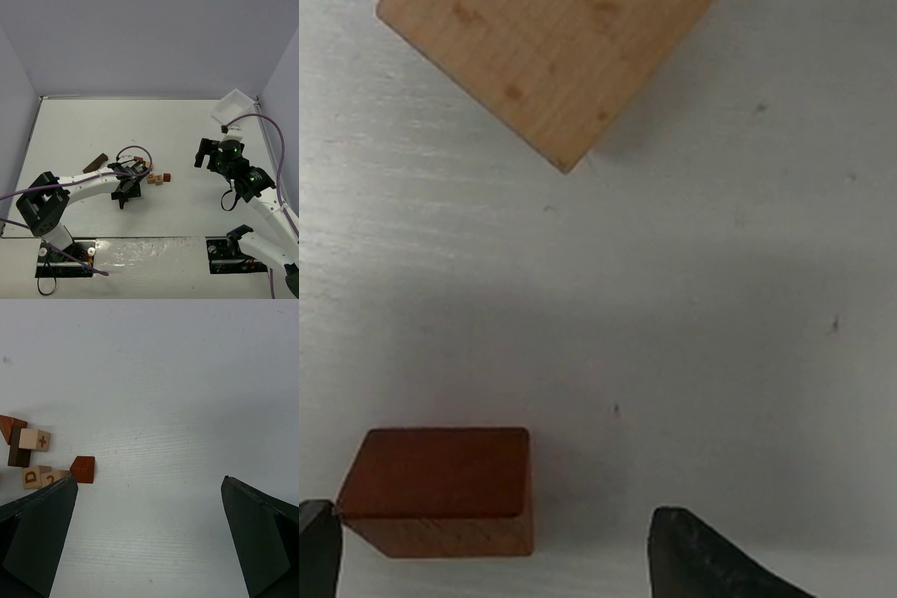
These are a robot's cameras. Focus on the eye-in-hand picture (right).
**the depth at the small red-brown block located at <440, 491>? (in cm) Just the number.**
13.7

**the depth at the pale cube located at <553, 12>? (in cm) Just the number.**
9.6

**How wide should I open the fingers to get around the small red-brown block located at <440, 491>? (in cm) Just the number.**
3.1

